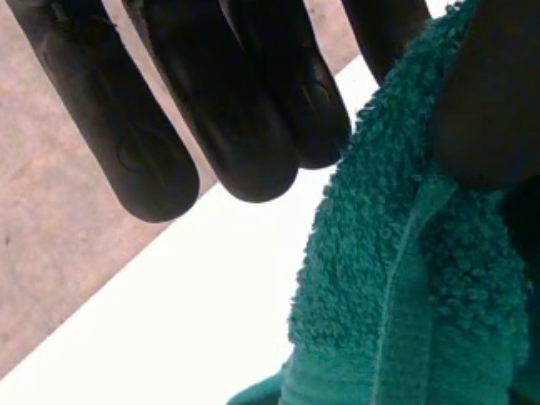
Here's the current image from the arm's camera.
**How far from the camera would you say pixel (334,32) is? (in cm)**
79.6 cm.

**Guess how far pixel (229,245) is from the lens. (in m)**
0.557 m.

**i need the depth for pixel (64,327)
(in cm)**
68.4 cm.

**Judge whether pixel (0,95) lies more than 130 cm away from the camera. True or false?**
False.

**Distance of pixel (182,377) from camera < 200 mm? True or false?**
False.

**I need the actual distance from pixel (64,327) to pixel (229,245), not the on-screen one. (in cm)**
23.4 cm.

